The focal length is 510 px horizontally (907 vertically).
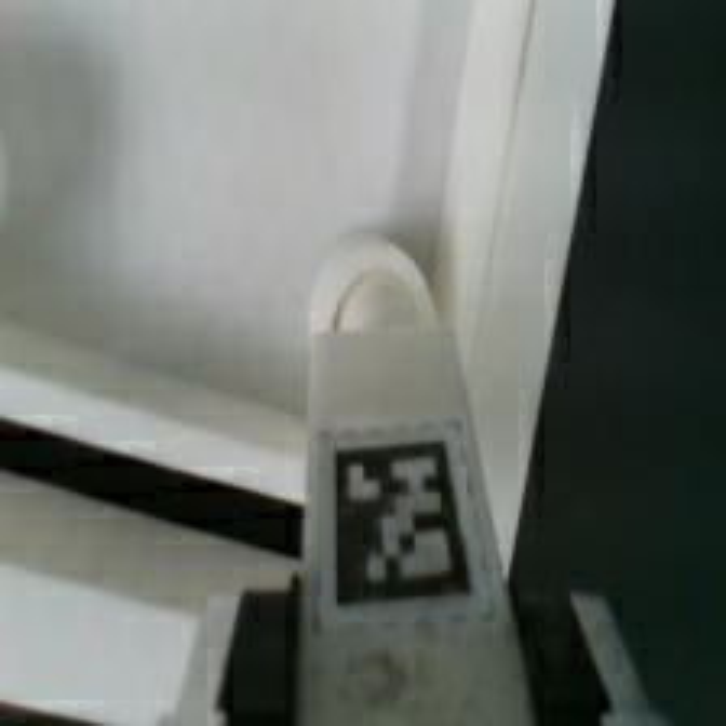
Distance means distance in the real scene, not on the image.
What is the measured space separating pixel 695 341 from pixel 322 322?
13.2 cm

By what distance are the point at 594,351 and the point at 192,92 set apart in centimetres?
13.4

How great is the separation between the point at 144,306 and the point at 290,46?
2.26 inches

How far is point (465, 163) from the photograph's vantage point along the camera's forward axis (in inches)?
5.82

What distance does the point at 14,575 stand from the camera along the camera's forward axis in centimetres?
12.0

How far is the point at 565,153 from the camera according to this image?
0.437ft

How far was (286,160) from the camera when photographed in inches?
5.73

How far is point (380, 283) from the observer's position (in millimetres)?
147

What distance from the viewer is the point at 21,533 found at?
0.122 metres

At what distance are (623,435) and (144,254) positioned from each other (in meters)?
0.158

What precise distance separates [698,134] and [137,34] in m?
0.174

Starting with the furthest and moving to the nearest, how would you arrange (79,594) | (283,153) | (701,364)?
(701,364), (283,153), (79,594)

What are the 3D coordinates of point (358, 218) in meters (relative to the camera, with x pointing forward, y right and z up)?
(0.151, -0.003, 0.023)

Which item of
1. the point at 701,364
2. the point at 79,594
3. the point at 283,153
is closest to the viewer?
the point at 79,594

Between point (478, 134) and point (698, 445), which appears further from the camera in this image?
point (698, 445)

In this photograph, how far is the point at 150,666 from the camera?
0.127 metres

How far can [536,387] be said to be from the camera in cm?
13.9

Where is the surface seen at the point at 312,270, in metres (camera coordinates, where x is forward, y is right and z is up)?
(0.150, -0.016, 0.014)

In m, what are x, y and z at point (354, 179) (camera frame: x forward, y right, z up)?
(0.150, -0.004, 0.029)

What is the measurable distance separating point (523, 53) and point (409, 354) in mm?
61

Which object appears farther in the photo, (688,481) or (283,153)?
(688,481)

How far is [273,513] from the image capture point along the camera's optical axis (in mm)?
152

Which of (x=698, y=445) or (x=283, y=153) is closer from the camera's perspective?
(x=283, y=153)
